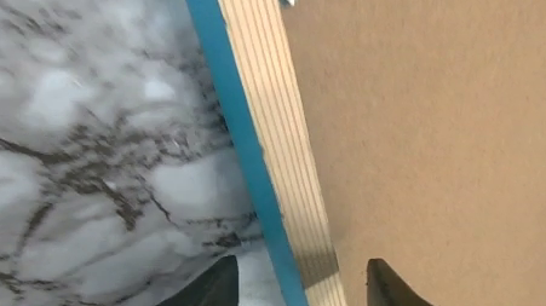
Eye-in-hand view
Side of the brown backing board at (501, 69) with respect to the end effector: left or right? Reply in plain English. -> To center on the brown backing board at (501, 69), the arm must translate right.
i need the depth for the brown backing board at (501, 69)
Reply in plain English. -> From where the picture was taken, the brown backing board at (501, 69) is about 18.7 cm away.
